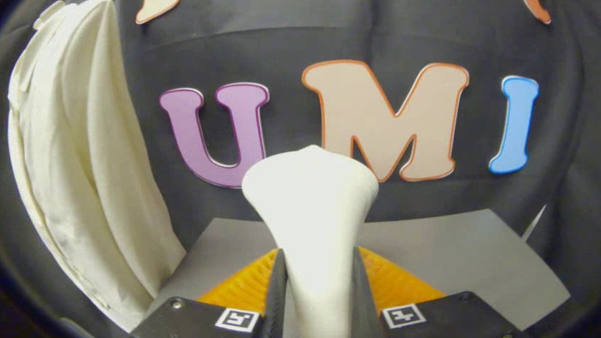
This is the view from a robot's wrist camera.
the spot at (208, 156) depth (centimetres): 57.6
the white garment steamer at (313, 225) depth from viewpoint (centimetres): 13.9
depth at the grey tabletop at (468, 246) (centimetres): 30.1
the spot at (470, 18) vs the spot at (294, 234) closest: spot at (294, 234)
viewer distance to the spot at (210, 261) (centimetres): 32.7
